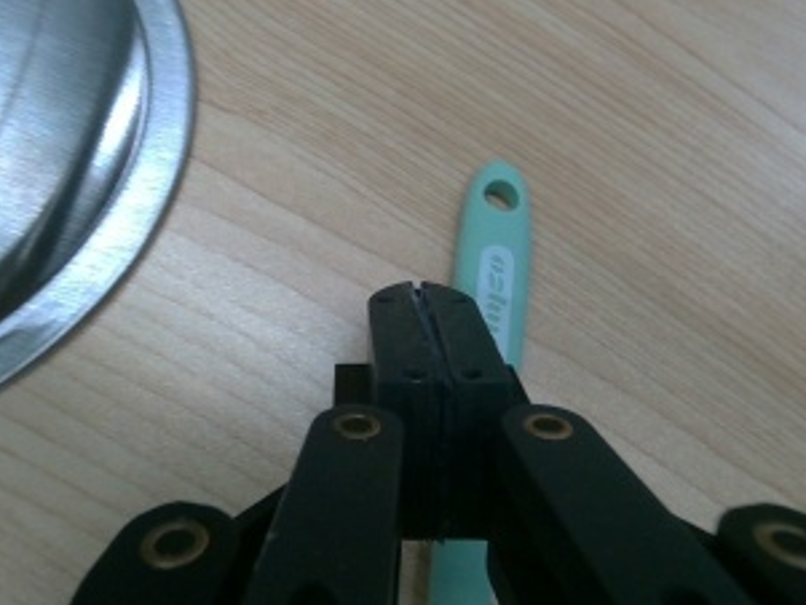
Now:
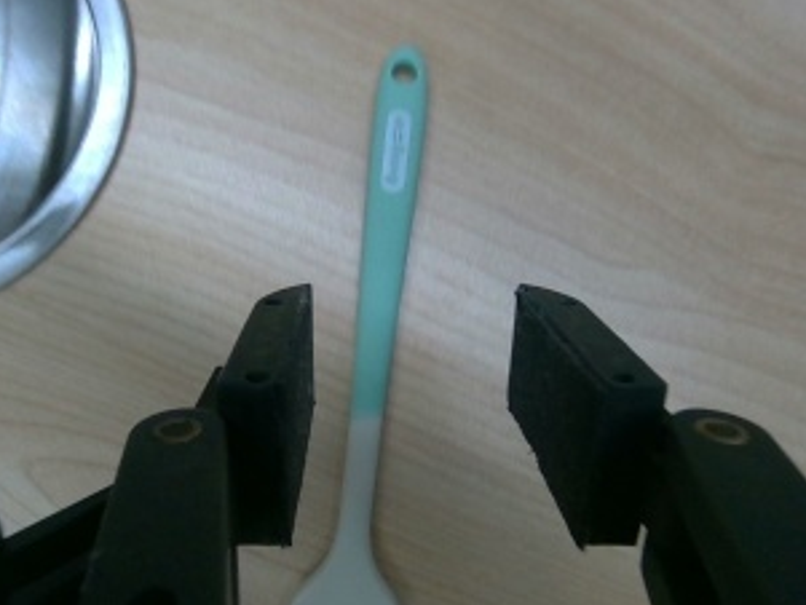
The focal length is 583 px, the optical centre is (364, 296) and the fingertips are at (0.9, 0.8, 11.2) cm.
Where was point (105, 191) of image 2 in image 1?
[108, 310]
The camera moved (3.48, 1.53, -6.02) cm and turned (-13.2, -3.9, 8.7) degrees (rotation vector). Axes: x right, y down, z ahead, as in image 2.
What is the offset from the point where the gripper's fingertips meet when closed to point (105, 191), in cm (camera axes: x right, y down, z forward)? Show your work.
Same point in image 1: (108, 310)
Lens distortion: small
With the camera's turn undone = (108, 310) rotated by (13.2, 3.9, -8.7) degrees = (146, 211)
Disparity in x = 146 - 105 = 41 px
Pixels from centre = 146 - 364 = -218 px
Depth = (focal length * move right - pixels from centre * move ahead) / disparity = (583 * 3.48 - (-218) * (-6.02)) / 41 = (2028.84 - 1312.36) / 41 = 716.48 / 41 = 17.5 cm
Right of the camera = (x - centre x) * depth / focal length = (105 - 364) * 17.5 / 583 = -7.8 cm
Down from the camera = (y - centre y) * depth / focal length = (191 - 296) * 17.5 / 583 = -3.2 cm
Offset = (right, down, depth) - fingertips = (-7.8, -3.2, 17.5) - (0.9, 0.8, 11.2) = (-8.7, -4.0, 6.3) cm
Is that point where the fingertips would close? no
